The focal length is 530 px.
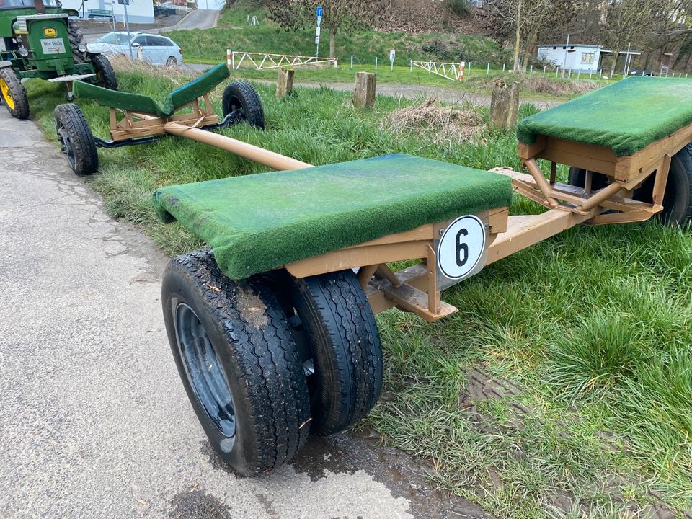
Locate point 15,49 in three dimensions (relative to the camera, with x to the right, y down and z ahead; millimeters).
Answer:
(-6399, -4068, 10219)

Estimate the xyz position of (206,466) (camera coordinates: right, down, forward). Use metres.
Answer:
(-0.55, 0.82, 2.09)

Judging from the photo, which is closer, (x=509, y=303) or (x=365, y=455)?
(x=365, y=455)

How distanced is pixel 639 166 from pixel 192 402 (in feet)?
7.92

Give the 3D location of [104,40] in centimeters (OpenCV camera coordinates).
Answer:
(-923, -840, 2020)

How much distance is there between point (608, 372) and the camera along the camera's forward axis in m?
2.36

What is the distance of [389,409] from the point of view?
7.62 ft

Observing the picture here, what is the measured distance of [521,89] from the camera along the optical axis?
1708 centimetres

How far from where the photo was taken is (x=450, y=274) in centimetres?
209

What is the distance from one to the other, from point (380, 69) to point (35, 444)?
2435 centimetres

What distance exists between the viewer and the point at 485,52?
3534 centimetres

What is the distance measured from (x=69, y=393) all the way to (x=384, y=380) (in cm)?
150

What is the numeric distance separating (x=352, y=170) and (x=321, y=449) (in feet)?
4.09

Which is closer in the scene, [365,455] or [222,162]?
[365,455]

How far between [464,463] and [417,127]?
4.45 meters

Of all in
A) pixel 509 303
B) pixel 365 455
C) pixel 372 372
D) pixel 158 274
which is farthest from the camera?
pixel 158 274

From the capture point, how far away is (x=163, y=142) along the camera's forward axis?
258 inches

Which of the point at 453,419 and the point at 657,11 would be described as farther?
the point at 657,11

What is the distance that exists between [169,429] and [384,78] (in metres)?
19.0

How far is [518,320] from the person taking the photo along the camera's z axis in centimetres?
279

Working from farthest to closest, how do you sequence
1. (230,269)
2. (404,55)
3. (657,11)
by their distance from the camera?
(404,55) > (657,11) > (230,269)

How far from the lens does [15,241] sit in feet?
14.1

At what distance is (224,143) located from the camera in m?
4.75
